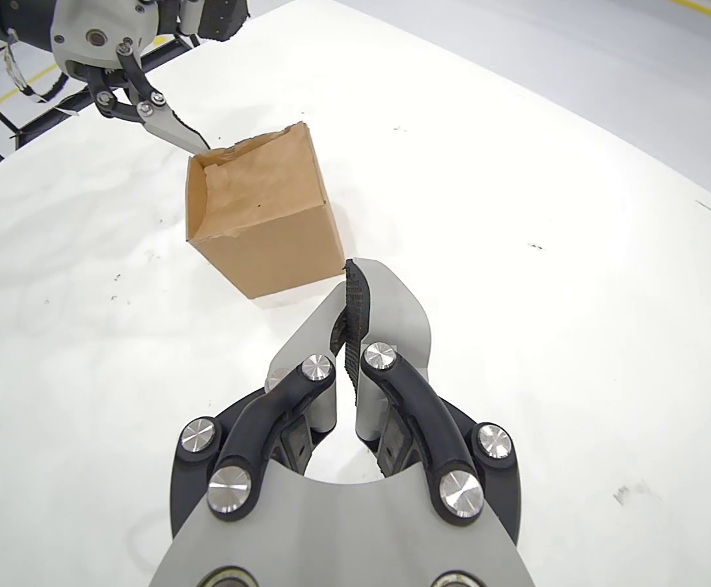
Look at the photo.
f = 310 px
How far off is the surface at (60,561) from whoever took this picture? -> It's roughly 18.5cm from the lens.
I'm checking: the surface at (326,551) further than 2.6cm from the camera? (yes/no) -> yes
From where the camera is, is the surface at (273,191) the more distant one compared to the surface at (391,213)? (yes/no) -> no
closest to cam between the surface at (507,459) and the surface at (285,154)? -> Going with the surface at (507,459).
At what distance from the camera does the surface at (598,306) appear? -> Roughly 20.6cm from the viewpoint.
